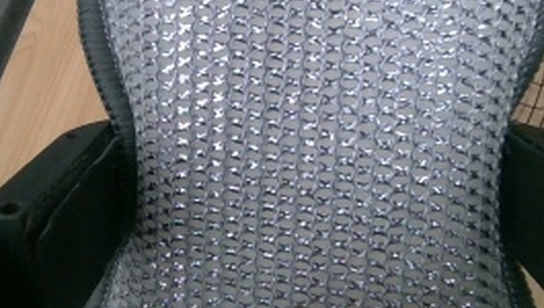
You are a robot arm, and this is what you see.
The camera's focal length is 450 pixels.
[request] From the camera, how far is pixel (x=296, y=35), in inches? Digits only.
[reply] 3.0
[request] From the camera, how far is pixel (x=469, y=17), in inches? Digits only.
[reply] 3.0
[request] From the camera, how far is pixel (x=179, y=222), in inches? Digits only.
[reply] 3.3
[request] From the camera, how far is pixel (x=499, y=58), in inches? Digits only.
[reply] 3.1
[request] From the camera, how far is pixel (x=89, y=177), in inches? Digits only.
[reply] 2.9
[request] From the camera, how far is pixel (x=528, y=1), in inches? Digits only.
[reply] 3.0
